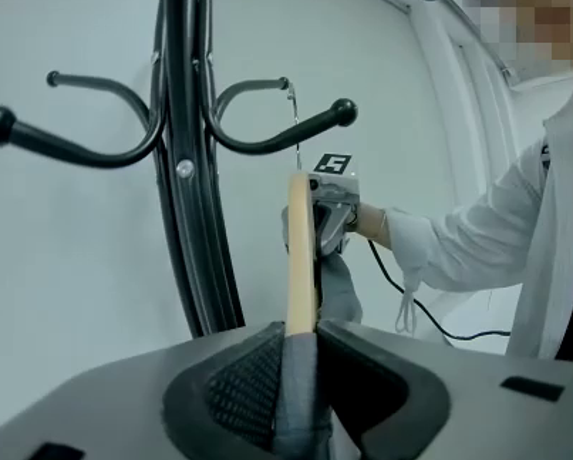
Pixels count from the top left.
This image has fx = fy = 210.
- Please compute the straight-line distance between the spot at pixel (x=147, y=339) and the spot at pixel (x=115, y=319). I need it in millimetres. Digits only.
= 72
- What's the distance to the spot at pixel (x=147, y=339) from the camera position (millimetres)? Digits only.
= 367
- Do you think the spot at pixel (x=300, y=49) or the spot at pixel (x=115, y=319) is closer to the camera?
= spot at pixel (x=115, y=319)
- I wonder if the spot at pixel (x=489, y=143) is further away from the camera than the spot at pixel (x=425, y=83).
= Yep.
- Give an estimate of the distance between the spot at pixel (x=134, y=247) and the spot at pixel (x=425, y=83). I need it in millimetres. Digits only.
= 1719
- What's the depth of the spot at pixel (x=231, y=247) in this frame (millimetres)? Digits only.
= 624
